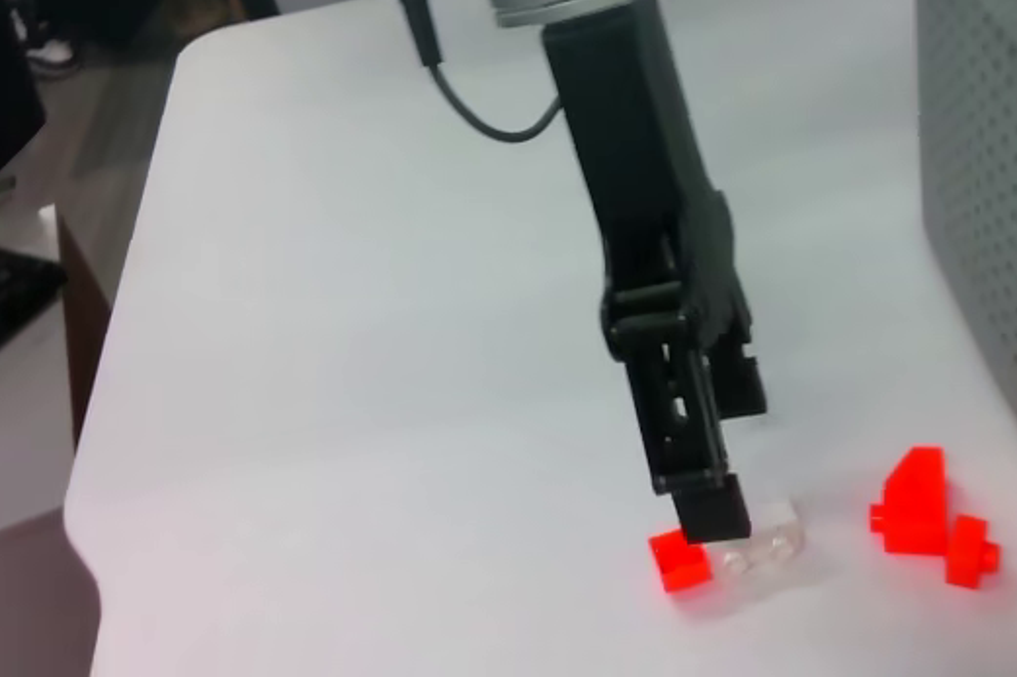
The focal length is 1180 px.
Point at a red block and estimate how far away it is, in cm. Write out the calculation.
Location: (912, 519)
Edge pixels: (909, 451), (909, 553)
Span in pixels = 553 - 451 = 102 px
Real span: about 3.2 cm
Depth = focal length * real span / span in pixels = 1180 * 3.2 / 102 = 37.0 cm
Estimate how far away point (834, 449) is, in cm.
41.2
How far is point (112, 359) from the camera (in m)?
0.517
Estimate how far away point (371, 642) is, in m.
0.384
